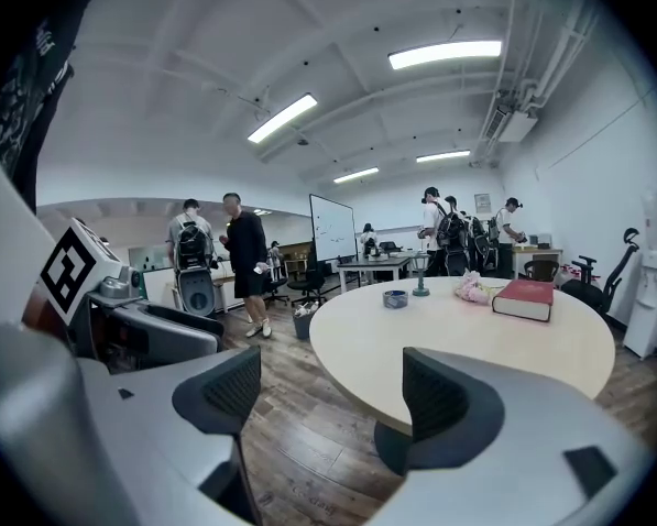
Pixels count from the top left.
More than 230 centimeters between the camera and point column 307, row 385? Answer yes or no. No
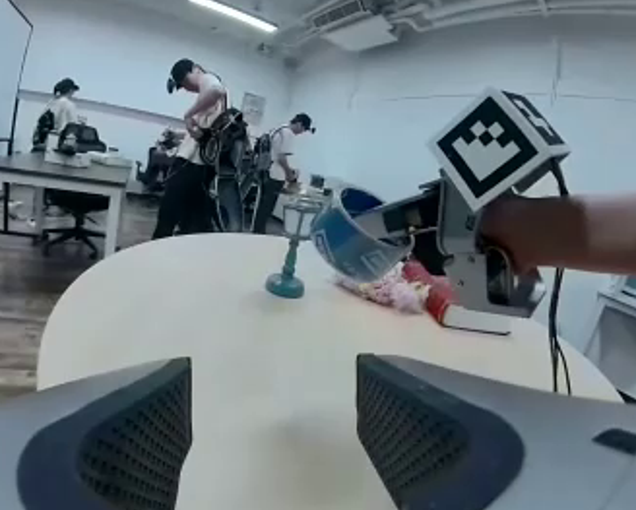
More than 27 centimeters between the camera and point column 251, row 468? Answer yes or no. No
